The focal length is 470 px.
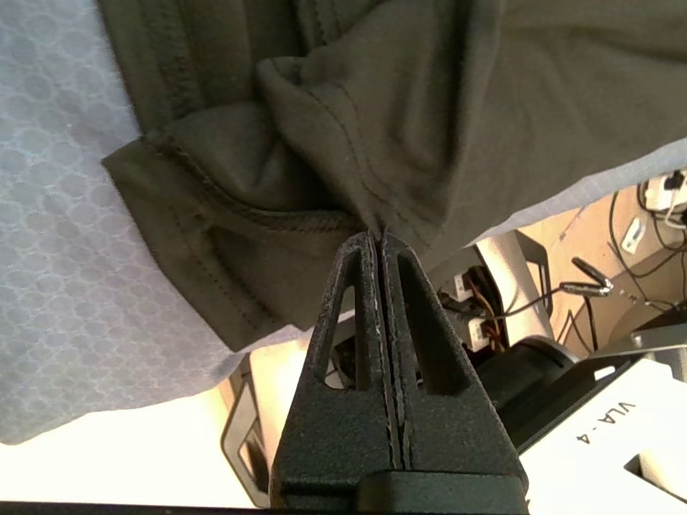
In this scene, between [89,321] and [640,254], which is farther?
[640,254]

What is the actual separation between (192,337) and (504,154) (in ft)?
0.455

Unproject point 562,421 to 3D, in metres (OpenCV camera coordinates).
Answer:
(0.188, 0.142, 0.403)

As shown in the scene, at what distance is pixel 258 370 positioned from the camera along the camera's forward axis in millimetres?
570

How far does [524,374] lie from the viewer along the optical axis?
0.497m

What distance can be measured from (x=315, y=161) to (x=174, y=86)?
0.145 feet

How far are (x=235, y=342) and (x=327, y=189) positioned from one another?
6.6 centimetres

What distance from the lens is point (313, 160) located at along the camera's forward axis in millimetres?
126

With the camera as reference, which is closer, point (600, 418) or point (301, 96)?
point (301, 96)

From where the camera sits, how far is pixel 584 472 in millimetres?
352

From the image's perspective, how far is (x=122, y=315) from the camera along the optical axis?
0.154m

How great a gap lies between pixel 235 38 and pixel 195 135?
0.096 feet

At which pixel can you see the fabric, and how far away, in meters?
[339,108], 0.126 meters

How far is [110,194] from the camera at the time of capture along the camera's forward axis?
0.131 meters

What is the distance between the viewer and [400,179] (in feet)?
0.473

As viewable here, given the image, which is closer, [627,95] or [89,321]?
[89,321]

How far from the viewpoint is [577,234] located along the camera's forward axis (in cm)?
115.4

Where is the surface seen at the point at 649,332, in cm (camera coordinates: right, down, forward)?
(30.1, 7.5, 46.2)
